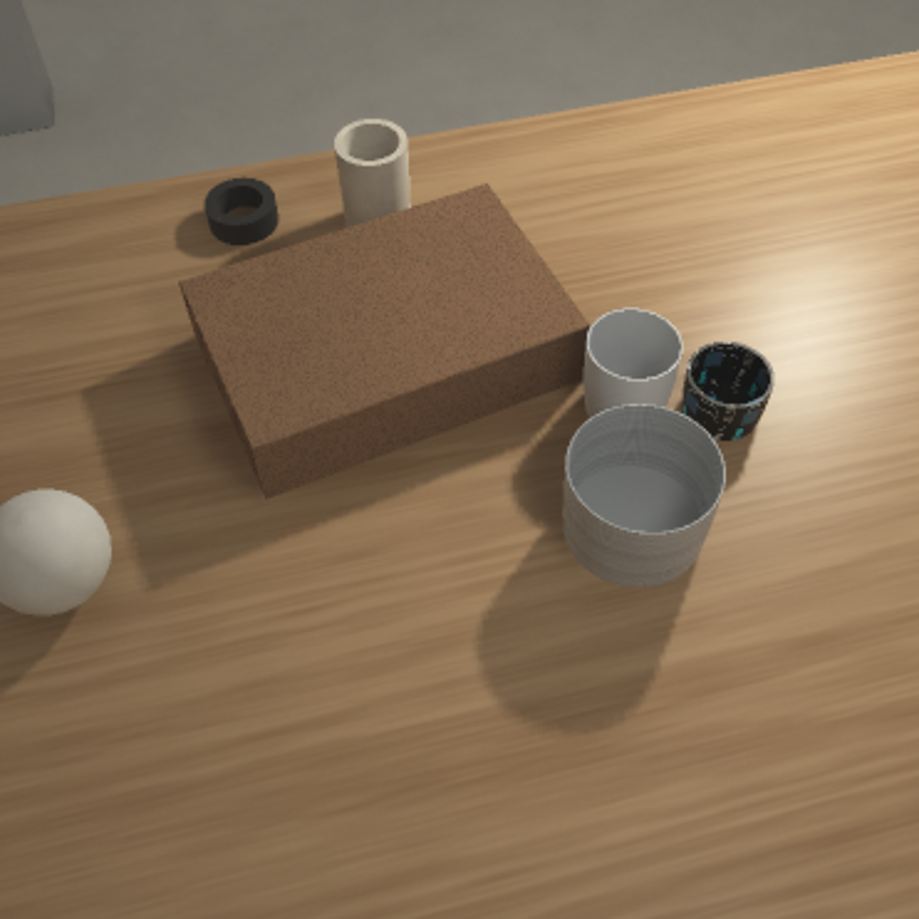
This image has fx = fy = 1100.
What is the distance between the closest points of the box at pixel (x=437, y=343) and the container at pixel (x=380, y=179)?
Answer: About 0.9 inches.
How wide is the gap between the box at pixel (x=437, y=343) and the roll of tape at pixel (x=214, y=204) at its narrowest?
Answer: About 2.6 inches.
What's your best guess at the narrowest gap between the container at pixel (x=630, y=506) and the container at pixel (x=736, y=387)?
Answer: About 1.4 inches.
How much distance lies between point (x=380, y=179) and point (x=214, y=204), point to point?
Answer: About 5.1 inches.
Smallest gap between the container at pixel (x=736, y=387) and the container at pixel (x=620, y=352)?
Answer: About 0.2 inches.
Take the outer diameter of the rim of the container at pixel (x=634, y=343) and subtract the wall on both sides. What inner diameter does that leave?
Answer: About 2.1 inches.
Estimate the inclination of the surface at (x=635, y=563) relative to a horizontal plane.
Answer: About 88°.
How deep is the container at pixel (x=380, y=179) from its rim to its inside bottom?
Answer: About 2.7 inches.
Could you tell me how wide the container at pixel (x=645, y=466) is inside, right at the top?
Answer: About 3.2 inches.
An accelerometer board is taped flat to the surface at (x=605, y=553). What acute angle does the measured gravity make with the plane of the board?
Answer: About 2°.
